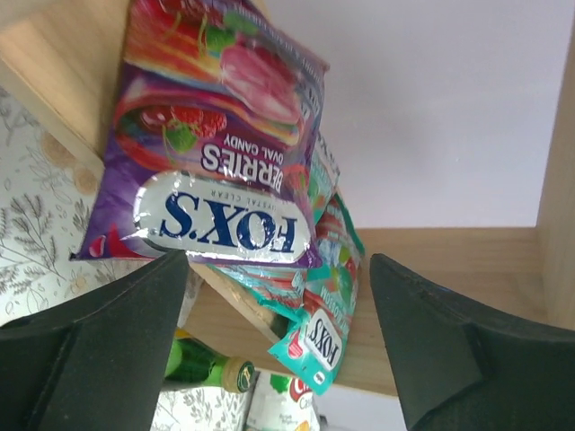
The green bottle's position minus the fingertip position, in camera axes x right, y up, z forward, units of cm: what is it?
(-7.3, -11.0, 15.5)

